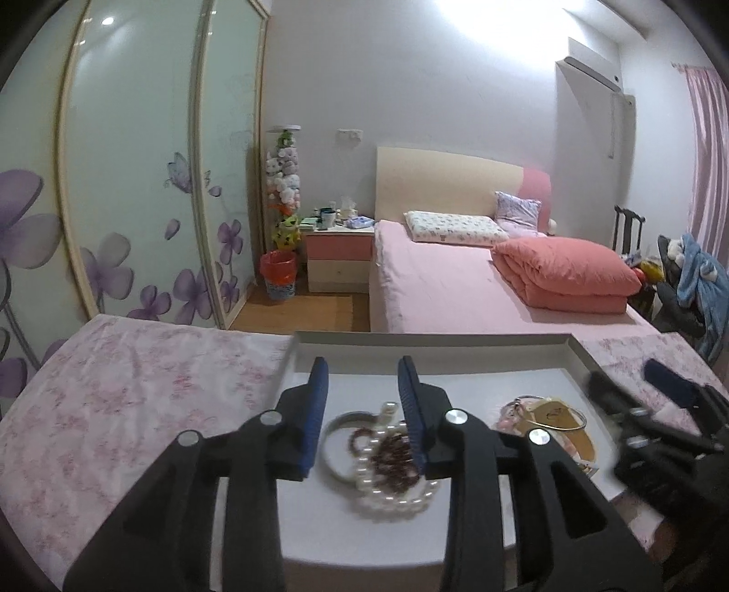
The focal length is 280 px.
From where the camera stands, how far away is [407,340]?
27.2 centimetres

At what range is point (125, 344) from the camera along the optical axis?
26.6 centimetres

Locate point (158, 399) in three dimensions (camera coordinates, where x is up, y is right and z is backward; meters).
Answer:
(-0.100, -0.200, -0.205)

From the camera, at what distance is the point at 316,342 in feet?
0.884

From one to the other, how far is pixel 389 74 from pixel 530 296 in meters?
1.780

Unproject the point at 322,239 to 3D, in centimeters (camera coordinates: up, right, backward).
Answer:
(37.7, -26.8, -178.9)

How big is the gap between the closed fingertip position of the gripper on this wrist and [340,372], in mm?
140

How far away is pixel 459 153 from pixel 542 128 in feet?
2.832

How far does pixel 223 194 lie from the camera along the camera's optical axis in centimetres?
139.3

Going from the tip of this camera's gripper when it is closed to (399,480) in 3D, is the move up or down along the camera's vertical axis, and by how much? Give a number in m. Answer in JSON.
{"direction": "down", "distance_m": 0.088}

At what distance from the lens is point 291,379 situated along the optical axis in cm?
24.8

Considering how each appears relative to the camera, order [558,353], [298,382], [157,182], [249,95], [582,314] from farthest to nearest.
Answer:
[249,95]
[582,314]
[157,182]
[558,353]
[298,382]

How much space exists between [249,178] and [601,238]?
3.277 metres

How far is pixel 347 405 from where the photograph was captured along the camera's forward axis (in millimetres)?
228

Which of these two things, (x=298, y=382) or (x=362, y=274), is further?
(x=362, y=274)

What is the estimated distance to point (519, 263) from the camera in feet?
3.711

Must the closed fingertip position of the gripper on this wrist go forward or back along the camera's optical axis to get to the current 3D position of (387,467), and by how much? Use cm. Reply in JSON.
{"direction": "forward", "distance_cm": 3.4}

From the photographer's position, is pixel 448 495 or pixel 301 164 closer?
pixel 448 495

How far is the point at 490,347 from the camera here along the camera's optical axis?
27.4cm

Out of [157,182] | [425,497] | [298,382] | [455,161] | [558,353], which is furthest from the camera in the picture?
[455,161]

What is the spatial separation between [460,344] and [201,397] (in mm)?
262

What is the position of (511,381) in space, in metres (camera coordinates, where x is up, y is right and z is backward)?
(-0.087, 0.153, -0.252)

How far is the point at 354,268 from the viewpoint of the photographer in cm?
186.8

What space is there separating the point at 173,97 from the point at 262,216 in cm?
124.4

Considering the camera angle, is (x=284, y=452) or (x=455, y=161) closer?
(x=284, y=452)

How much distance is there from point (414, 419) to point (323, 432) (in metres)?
0.140

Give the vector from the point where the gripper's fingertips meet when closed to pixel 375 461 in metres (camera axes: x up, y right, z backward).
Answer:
(-0.077, 0.008, -0.037)
